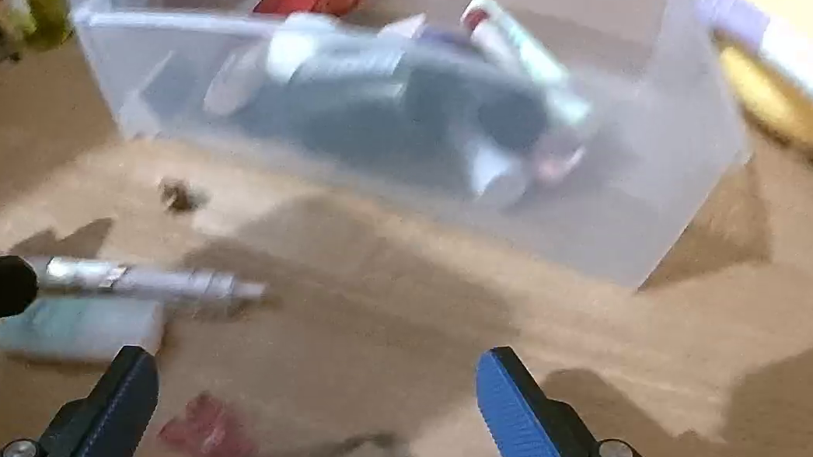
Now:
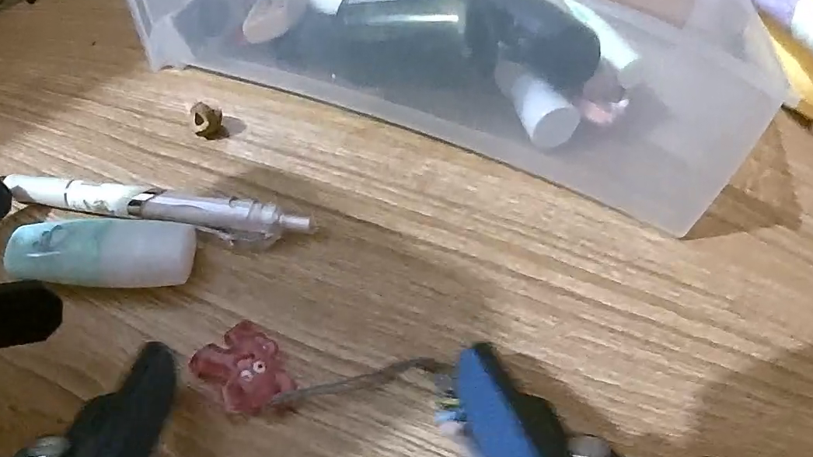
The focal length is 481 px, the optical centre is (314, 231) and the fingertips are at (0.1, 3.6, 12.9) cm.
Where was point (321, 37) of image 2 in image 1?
[278, 109]
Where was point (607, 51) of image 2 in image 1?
[557, 108]
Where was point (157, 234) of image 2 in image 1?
[129, 312]
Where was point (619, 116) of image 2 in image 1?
[572, 171]
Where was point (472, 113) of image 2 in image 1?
[425, 177]
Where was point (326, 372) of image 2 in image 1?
[284, 441]
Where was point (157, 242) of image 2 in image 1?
[128, 319]
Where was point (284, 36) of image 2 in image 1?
[244, 109]
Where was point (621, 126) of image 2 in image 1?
[575, 179]
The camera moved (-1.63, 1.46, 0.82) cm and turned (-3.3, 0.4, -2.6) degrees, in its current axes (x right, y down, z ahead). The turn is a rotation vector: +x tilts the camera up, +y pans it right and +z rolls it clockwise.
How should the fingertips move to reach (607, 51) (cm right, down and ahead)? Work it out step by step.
Same point in image 1: (557, 108)
Lens distortion: too large to triangulate
Estimated depth ≈ 10.9 cm
Right of the camera ≈ 8.2 cm
Down from the camera ≈ -5.0 cm
Offset = (right, down, depth) − fingertips = (8.2, -5.0, 10.9) − (0.1, 3.6, 12.9) = (8.1, -8.6, -2.0) cm
Is that point where the fingertips would close? no
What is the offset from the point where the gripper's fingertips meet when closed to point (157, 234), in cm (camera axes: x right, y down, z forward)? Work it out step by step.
Same point in image 1: (129, 312)
Lens distortion: too large to triangulate
Estimated depth ≈ 14.3 cm
Right of the camera = (x − centre x) × depth / focal length = (157 − 314) × 14.3 / 481 = -4.7 cm
Down from the camera = (y − centre y) × depth / focal length = (234 − 231) × 14.3 / 481 = 0.1 cm
Offset = (right, down, depth) − fingertips = (-4.7, 0.1, 14.3) − (0.1, 3.6, 12.9) = (-4.8, -3.5, 1.4) cm
Is that point where the fingertips would close? no
